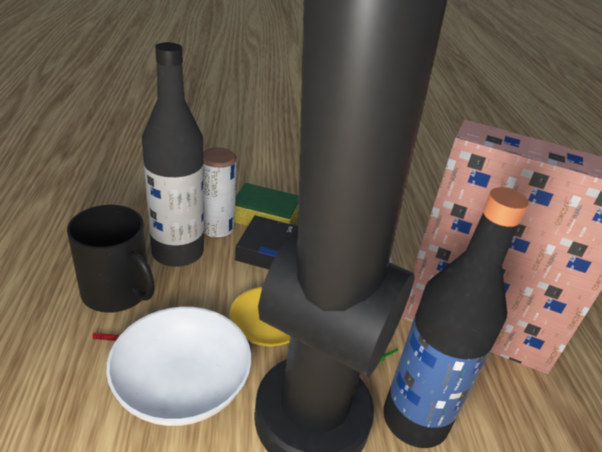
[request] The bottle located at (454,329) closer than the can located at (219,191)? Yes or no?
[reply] yes
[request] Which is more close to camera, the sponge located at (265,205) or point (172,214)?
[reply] point (172,214)
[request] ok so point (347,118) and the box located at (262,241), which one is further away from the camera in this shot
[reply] the box located at (262,241)
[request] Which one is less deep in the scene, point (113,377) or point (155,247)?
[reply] point (113,377)
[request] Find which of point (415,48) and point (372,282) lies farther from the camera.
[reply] point (372,282)
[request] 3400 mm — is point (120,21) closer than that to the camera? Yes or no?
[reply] yes
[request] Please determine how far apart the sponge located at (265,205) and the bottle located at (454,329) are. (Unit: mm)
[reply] ~428 mm
